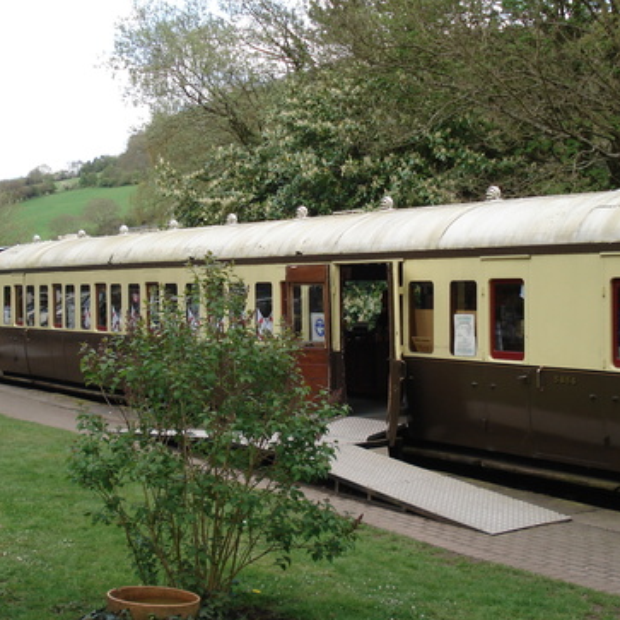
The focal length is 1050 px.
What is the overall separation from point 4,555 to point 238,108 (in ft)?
80.0

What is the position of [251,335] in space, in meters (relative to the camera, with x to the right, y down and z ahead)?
(-0.39, 0.17, 7.06)

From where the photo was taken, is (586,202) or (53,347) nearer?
(586,202)

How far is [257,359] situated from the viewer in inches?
269

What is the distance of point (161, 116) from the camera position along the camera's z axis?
33218 millimetres

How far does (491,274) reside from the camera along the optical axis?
511 inches

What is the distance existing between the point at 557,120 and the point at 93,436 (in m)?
13.6

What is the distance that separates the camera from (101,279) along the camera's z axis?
70.3 feet

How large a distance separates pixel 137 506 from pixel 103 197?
6780 centimetres

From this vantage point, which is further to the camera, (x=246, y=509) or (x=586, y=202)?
(x=586, y=202)

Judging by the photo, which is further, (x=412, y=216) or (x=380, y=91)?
(x=380, y=91)

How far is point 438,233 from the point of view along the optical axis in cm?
1400

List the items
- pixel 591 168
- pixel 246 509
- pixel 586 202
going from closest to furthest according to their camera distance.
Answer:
pixel 246 509
pixel 586 202
pixel 591 168

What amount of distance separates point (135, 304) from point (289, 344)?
13399 millimetres

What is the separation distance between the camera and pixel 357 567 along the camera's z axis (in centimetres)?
889

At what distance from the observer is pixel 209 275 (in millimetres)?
7797

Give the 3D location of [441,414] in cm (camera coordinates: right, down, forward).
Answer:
(170, 135, 1370)

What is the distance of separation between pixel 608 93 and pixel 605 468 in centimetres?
807

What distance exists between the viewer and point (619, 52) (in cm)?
1713

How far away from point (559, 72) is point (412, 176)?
4207 mm

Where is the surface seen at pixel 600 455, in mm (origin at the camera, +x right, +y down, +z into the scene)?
(3172, 1588, 11591)

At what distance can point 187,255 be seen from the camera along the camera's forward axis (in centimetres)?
1865

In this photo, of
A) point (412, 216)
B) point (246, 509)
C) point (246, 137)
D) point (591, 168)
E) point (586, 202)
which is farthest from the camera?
point (246, 137)
